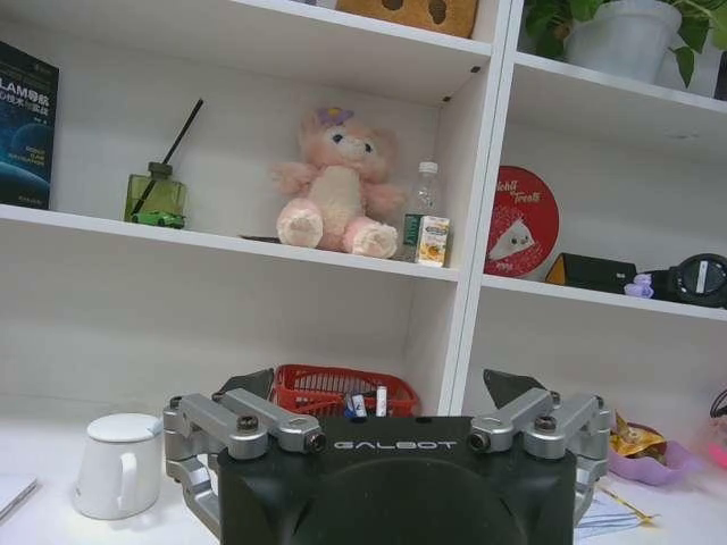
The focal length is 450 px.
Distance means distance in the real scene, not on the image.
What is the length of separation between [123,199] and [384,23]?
54.4cm

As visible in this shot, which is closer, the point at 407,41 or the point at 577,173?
the point at 407,41

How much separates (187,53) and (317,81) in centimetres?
23.3

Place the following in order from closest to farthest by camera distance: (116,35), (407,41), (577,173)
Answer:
(407,41) → (116,35) → (577,173)

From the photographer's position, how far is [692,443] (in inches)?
38.64

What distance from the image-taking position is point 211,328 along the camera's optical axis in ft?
2.769

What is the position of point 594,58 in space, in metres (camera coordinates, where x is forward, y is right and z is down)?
(0.682, 0.367, -0.336)

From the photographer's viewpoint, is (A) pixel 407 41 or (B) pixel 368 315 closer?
(A) pixel 407 41

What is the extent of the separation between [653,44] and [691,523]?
767 millimetres

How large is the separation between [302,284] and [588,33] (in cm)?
63.7

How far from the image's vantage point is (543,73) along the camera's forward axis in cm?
67.3

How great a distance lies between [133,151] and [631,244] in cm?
101.4

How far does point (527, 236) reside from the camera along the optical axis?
0.828 m

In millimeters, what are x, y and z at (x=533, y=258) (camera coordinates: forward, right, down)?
(829, 329, -32)

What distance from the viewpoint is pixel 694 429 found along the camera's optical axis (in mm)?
987

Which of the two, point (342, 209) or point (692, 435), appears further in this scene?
point (692, 435)

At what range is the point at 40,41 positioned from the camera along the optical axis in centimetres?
75.9

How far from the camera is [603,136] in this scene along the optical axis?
905mm

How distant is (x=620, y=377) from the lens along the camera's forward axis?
96.1 centimetres

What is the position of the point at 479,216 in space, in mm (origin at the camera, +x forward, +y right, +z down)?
(640, 176, -85)

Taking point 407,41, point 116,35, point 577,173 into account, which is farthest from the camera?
point 577,173

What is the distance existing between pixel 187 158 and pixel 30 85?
0.897ft

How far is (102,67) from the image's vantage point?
30.59 inches
